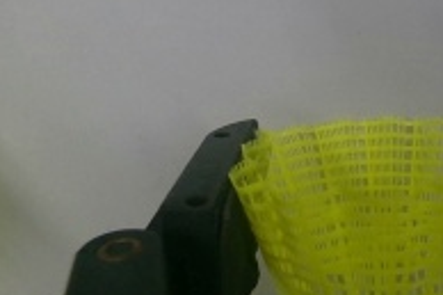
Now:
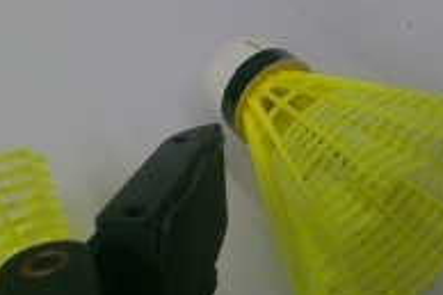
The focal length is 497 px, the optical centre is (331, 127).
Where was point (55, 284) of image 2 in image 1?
on the gripper
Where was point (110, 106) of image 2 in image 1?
out of view
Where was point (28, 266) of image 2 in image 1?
on the gripper
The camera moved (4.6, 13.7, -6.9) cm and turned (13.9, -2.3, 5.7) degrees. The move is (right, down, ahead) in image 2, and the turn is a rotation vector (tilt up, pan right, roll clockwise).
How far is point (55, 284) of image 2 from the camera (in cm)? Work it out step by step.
Same point in image 1: it moves with the camera, so can't triangulate
Depth by eye ~ 6.0 cm
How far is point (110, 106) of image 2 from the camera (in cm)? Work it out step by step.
Same point in image 1: out of view, so can't triangulate
Depth by eye ~ 15.0 cm
